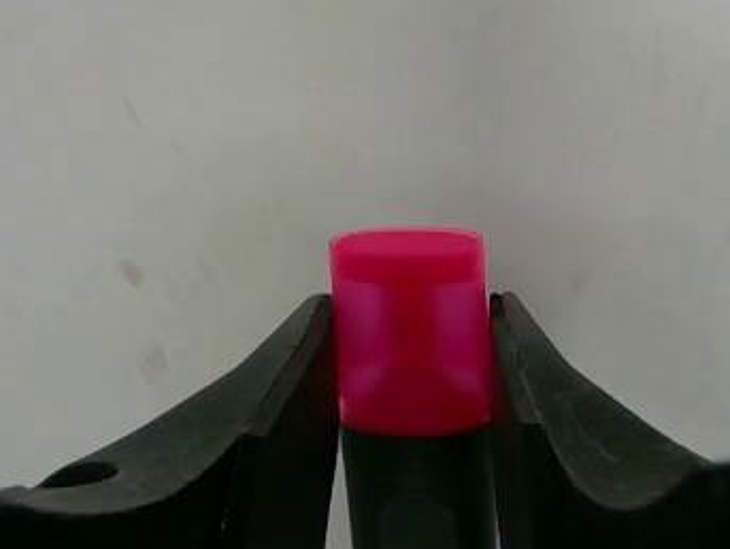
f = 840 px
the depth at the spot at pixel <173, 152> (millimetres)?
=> About 244 mm.
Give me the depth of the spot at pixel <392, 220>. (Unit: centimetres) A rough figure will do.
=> I'd say 22 cm.
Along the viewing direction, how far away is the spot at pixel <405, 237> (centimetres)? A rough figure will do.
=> It's roughly 14 cm from the lens.
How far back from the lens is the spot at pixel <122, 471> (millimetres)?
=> It's 79 mm away.
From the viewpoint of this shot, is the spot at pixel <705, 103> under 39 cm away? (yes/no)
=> yes
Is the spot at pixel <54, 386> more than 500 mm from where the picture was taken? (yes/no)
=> no
